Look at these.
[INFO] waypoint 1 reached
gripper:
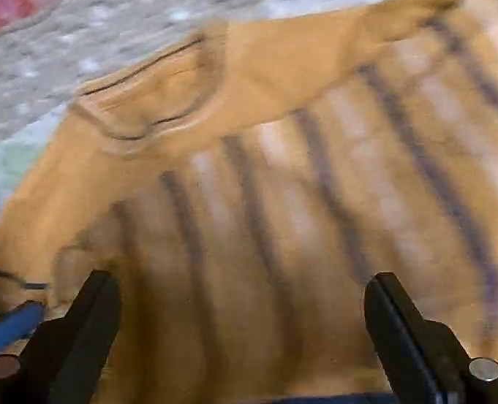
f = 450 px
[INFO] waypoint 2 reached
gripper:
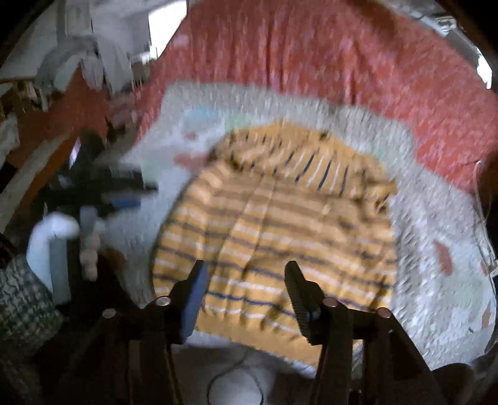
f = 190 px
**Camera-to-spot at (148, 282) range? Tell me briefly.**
Around 0.255 metres.

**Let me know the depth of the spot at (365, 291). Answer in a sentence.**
The camera is 0.223 metres from the spot at (365, 291).

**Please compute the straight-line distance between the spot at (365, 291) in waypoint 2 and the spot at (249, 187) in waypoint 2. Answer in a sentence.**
The distance is about 0.246 metres.

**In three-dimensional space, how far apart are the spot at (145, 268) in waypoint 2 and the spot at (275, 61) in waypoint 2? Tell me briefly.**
Roughly 0.645 metres.

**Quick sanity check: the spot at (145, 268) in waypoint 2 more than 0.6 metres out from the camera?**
No

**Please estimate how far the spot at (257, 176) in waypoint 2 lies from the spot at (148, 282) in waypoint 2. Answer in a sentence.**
It comes to 0.255 metres.

